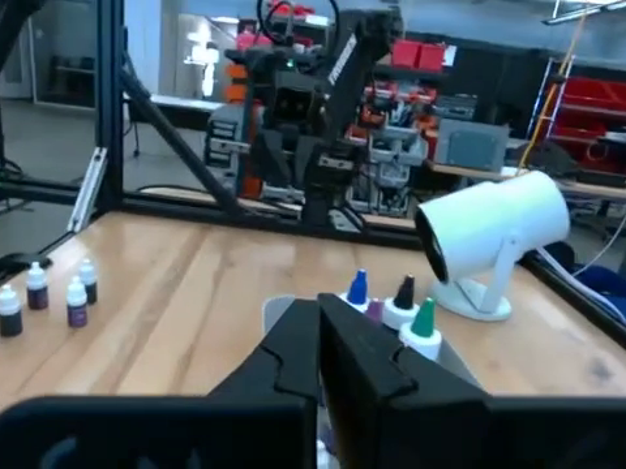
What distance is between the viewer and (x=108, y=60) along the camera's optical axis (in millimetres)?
624

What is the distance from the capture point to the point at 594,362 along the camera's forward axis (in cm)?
49.0

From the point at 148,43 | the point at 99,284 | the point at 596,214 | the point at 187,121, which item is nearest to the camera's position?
the point at 99,284

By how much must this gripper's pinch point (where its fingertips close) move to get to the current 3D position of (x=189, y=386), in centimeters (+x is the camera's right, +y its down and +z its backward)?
(-10.4, 10.8, -23.5)

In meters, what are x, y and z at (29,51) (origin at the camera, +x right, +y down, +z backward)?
(-2.896, -1.874, -4.052)

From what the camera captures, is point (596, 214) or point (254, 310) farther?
point (596, 214)

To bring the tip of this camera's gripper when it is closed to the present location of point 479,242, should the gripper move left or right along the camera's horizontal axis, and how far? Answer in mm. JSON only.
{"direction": "right", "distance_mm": 189}

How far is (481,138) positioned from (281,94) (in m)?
1.986

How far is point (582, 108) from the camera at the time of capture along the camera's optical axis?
3.838 metres

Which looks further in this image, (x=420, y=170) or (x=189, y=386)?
(x=420, y=170)

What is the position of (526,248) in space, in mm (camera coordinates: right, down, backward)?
(248, 16, -517)

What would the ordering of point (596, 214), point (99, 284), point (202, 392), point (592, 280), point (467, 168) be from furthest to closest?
point (596, 214) → point (592, 280) → point (467, 168) → point (99, 284) → point (202, 392)

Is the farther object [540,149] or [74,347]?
[540,149]

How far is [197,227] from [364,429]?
25.67 inches

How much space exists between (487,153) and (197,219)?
74.92 inches

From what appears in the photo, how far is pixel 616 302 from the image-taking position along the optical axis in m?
2.378

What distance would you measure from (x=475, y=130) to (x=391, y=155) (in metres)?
0.447

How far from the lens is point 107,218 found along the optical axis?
2.172 ft

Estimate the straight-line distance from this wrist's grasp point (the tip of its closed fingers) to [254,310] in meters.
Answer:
0.379

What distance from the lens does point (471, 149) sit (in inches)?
87.95

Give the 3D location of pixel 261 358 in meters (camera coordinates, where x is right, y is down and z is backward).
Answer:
(-0.009, 0.021, -0.069)

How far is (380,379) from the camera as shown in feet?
0.212

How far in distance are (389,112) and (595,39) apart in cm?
342.8

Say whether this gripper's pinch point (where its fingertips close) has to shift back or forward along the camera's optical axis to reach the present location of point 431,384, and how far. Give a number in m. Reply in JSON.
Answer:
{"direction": "back", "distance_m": 0.047}

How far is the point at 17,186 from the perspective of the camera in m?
0.684

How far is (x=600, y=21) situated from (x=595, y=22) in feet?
0.145

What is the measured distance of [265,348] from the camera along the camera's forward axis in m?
0.073
